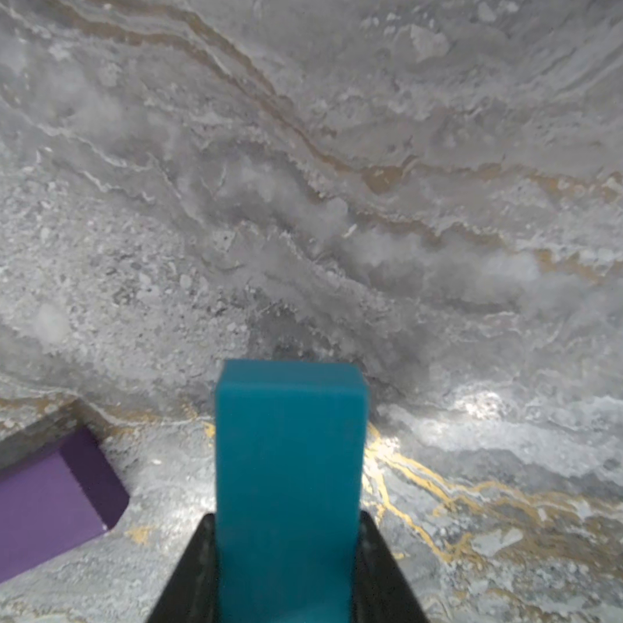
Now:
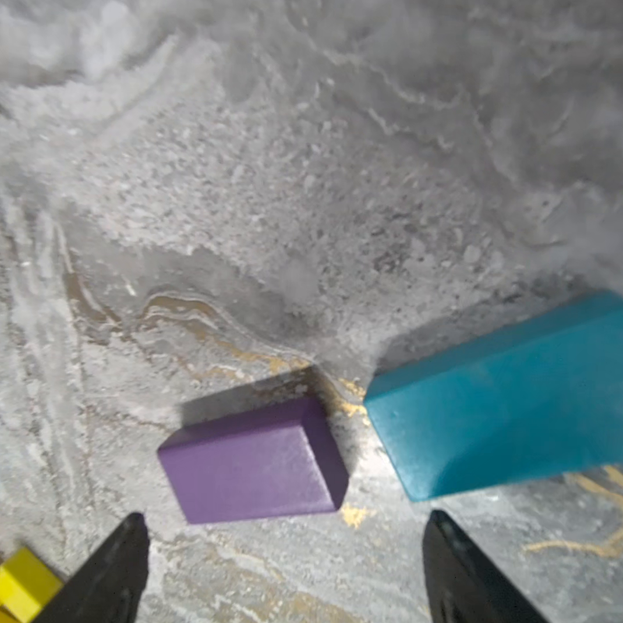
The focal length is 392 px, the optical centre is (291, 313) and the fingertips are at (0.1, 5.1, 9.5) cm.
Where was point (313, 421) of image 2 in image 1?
[81, 451]
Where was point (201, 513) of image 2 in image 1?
out of view
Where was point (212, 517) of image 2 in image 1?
out of view
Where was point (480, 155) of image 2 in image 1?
[175, 205]
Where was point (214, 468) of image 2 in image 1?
out of view
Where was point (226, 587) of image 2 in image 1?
out of view
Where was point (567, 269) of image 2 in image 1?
[251, 285]
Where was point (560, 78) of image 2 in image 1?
[214, 149]
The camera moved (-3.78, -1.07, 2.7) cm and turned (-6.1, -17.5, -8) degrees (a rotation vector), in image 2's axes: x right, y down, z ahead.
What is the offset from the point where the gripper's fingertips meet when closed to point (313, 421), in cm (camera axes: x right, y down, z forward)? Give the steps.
Match in image 1: (81, 451)
Lens distortion: small
Corrected for the turn = (81, 451) rotated by (6.1, 17.5, 8) degrees = (208, 375)
Shift in x = 208 − 313 = -105 px
Pixels from centre = 208 − 291 = -83 px
Depth = (focal length × move right − pixels from centre × move ahead) / shift = (392 × (-3.78) − (-83) × 2.7) / (-105) = (-1481.76 − (-224.1)) / (-105) = -1257.66 / (-105) = 12.0 cm
Right of the camera ≈ 0.7 cm
Down from the camera ≈ 3.1 cm
From the fingertips = (right, down, depth) − fingertips = (0.7, 3.1, 12.0) − (0.1, 5.1, 9.5) = (0.6, -2.0, 2.5) cm
Is that point where the fingertips would close? no
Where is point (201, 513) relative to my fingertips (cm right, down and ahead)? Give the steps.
Match in image 1: out of view, so can't triangulate
Depth ≈ 13.7 cm
Right of the camera ≈ -3.1 cm
Down from the camera ≈ 6.5 cm
From the fingertips = (right, down, depth) − fingertips = (-3.1, 6.5, 13.7) − (0.1, 5.1, 9.5) = (-3.2, 1.4, 4.2) cm
Is that point where the fingertips would close? no
